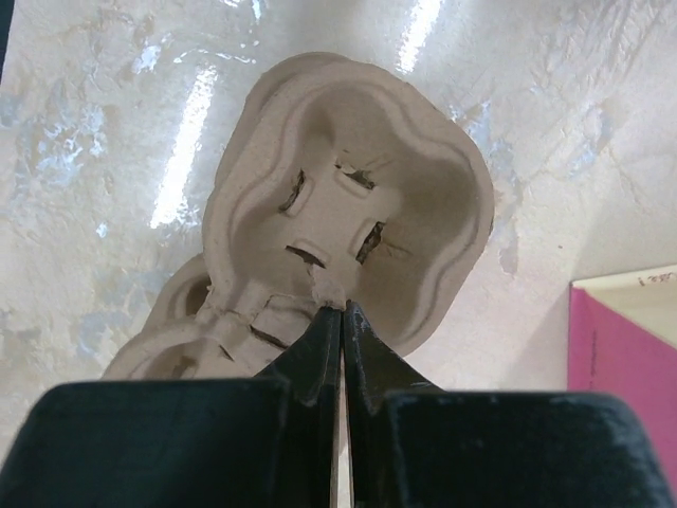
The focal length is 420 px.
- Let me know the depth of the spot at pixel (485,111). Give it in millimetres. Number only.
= 258
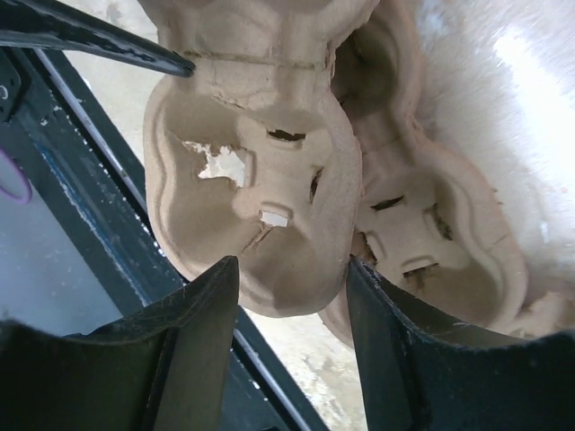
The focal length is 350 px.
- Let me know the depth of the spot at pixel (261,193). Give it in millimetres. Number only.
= 191
